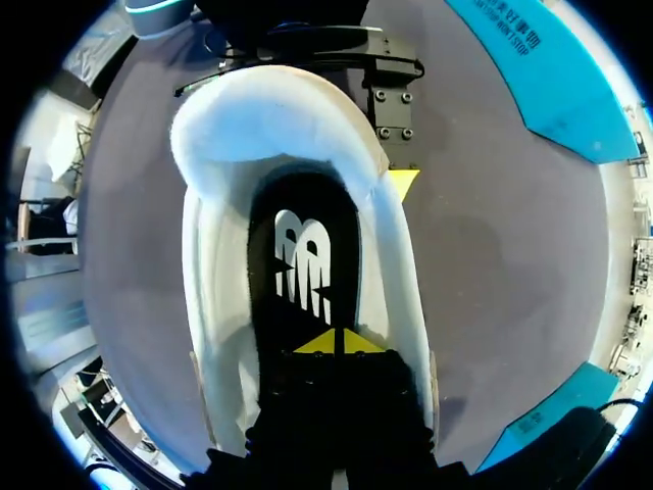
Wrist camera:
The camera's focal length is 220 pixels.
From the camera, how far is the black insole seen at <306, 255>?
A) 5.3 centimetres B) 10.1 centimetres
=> B
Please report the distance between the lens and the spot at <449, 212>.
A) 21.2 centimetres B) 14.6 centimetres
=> B
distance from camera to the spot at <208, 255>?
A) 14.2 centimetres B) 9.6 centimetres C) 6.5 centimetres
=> C
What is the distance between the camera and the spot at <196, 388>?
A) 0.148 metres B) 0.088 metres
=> A
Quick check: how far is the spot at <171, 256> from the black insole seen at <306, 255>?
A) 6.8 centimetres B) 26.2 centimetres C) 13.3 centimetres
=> C
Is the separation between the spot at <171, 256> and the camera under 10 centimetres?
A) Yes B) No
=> B
